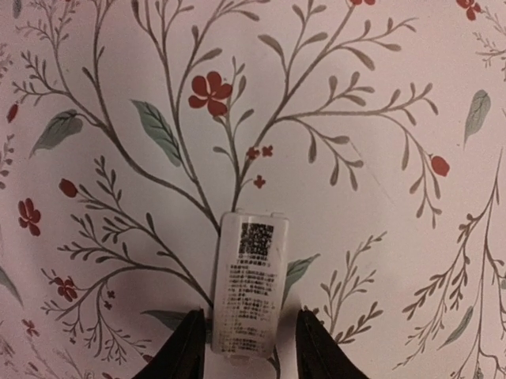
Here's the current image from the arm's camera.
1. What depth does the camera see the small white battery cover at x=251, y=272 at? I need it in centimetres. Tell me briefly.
The camera sees the small white battery cover at x=251, y=272 at a depth of 9.0 centimetres.
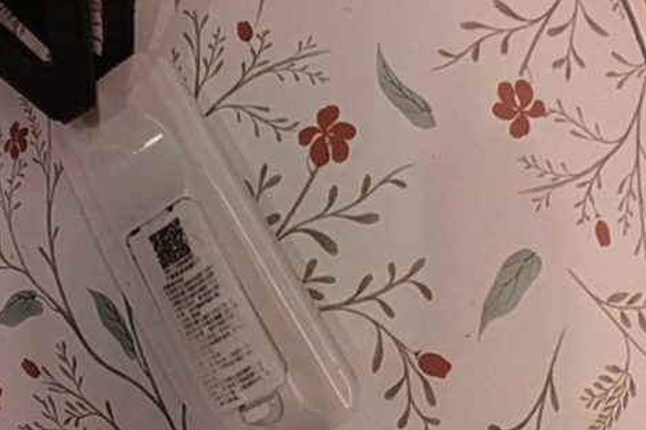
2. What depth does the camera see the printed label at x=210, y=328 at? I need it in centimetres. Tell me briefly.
The camera sees the printed label at x=210, y=328 at a depth of 12.1 centimetres.
